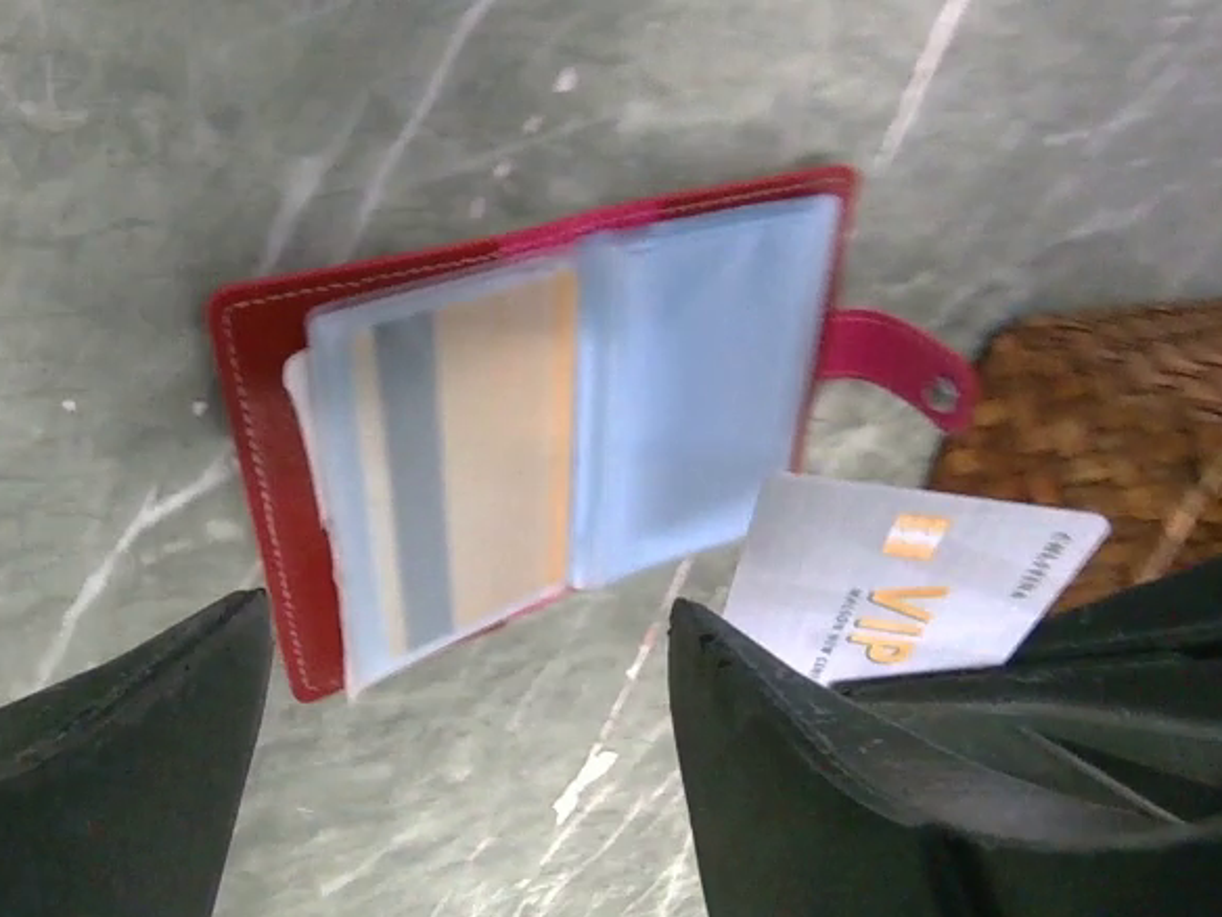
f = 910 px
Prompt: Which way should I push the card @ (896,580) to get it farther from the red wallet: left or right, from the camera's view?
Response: right

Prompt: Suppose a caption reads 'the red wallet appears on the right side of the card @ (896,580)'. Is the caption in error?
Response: yes

